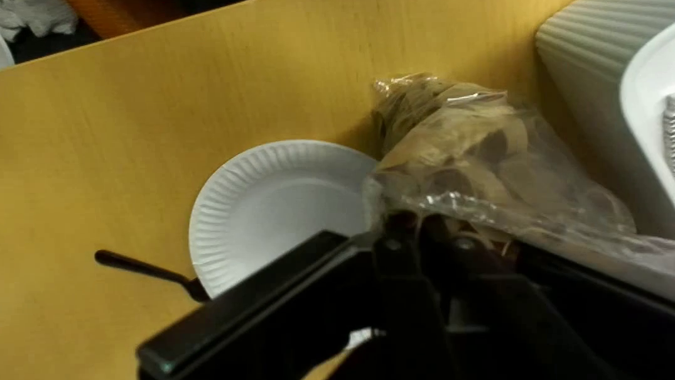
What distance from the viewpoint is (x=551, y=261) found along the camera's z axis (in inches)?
4.75

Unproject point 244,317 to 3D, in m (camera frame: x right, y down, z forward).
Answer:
(-0.019, 0.026, 0.096)

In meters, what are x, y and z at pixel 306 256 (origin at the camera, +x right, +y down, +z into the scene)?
(-0.008, 0.017, 0.119)

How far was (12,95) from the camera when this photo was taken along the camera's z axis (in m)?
0.404

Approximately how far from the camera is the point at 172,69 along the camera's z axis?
1.249 ft

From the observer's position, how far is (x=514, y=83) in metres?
0.359

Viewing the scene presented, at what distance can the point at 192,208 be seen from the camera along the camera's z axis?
1.424 feet

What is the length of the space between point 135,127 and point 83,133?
52 mm

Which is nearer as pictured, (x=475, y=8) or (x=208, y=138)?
(x=475, y=8)

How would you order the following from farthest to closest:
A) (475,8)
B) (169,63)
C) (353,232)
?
(353,232)
(169,63)
(475,8)

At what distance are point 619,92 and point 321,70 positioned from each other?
222mm

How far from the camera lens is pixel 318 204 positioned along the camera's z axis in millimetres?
419

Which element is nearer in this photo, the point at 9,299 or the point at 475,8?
the point at 475,8

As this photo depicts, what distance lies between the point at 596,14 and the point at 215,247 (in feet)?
1.172

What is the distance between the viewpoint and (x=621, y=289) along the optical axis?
0.110 meters

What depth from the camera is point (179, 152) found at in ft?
1.349

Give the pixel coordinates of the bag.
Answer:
(577, 196)

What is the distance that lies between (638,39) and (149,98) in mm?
350
